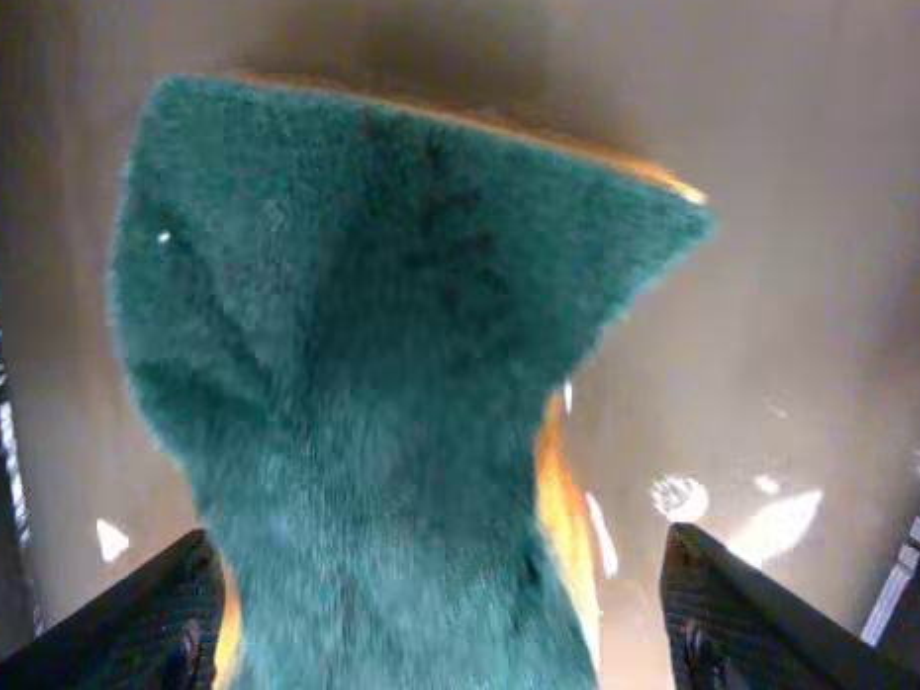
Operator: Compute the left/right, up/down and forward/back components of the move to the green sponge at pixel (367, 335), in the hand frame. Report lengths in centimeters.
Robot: left by 0.9, up by 3.6 and forward by 0.3
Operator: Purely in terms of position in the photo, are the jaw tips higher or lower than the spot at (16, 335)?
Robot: lower
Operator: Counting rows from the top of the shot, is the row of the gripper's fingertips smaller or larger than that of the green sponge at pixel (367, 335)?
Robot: larger
